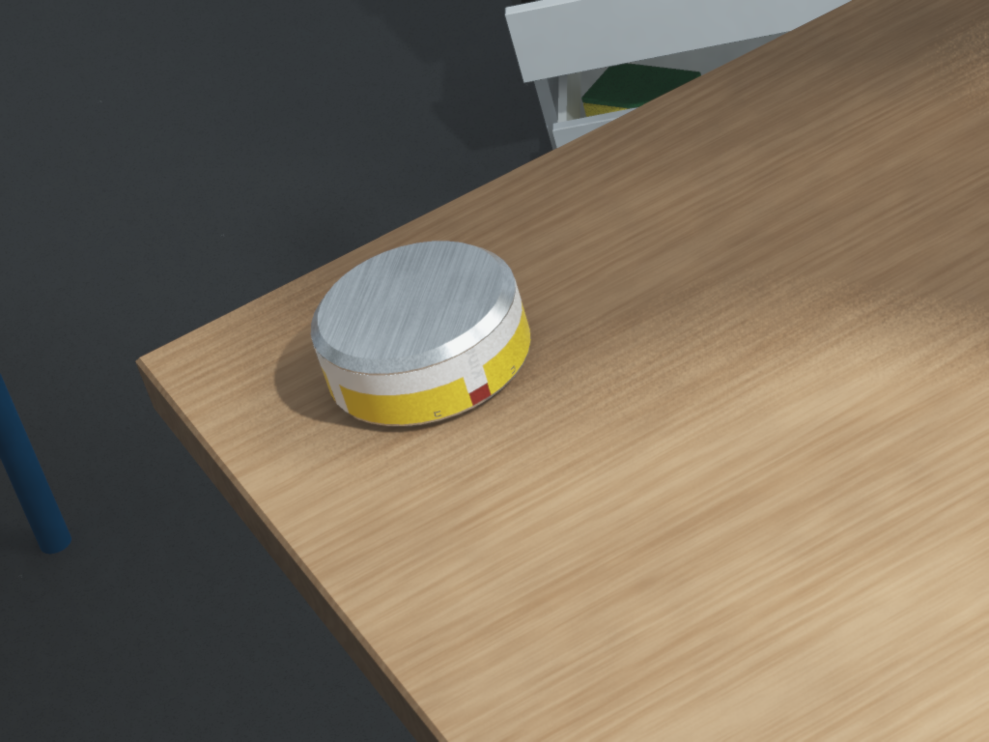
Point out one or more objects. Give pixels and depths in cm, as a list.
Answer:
- can (421, 333): 118.2 cm

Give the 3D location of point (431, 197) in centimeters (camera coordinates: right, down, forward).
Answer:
(-6.0, -16.4, 284.8)

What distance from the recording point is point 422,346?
117.5 centimetres

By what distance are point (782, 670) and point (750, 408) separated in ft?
0.48

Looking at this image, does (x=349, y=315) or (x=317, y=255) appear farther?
(x=317, y=255)

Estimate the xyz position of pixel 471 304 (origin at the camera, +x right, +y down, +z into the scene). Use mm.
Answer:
(-9, -26, 1189)

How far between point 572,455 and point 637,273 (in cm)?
11.5

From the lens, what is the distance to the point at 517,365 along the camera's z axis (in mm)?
1198

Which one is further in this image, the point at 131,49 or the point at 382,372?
the point at 131,49

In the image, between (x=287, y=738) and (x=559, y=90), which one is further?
(x=559, y=90)

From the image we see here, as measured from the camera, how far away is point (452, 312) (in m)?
1.19

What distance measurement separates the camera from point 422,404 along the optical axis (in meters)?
1.18

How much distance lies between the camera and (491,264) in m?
1.21

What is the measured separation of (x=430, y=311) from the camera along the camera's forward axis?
1.19m

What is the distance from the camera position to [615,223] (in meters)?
1.27

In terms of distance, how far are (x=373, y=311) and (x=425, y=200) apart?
1.65m

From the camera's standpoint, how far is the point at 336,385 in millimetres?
1197

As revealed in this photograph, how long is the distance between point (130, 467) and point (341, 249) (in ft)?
1.07
